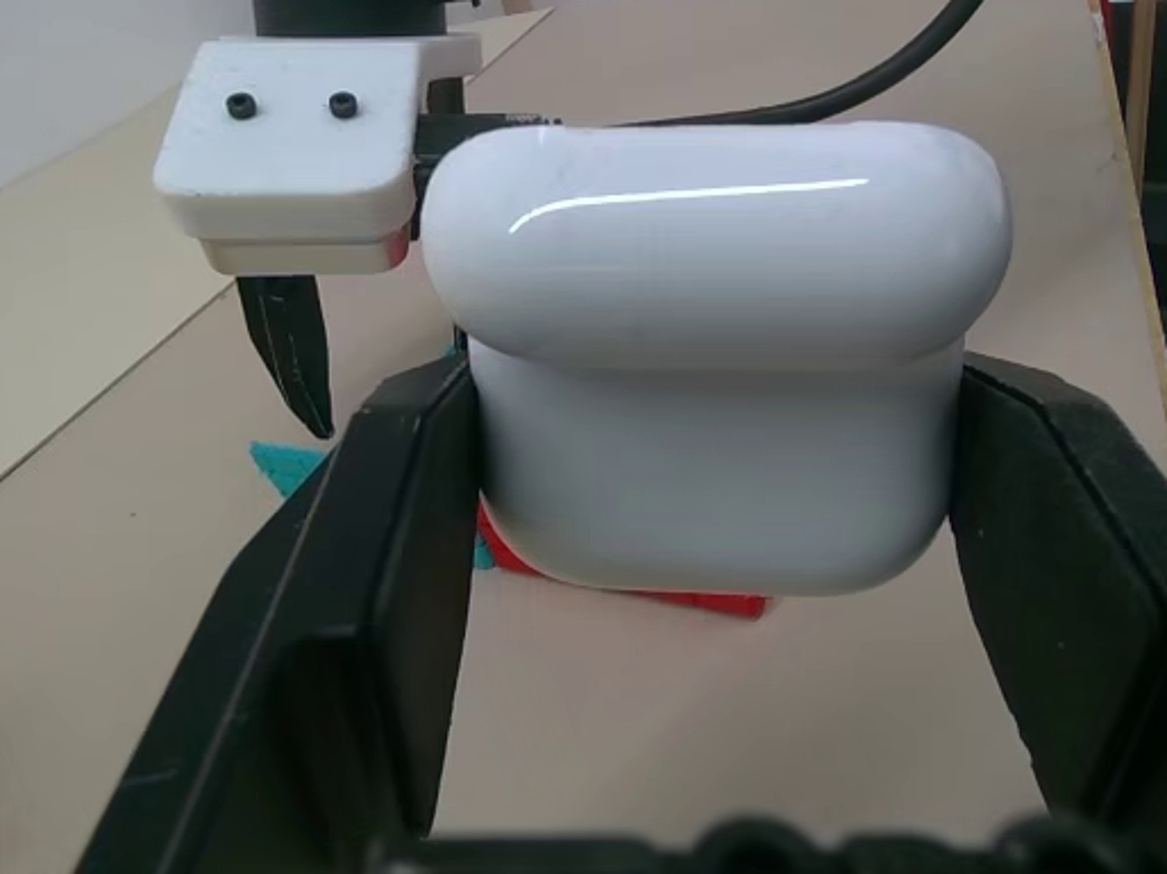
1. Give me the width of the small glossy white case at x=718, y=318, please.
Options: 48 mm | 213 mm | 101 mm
48 mm
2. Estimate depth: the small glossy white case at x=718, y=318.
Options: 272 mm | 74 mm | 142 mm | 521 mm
74 mm
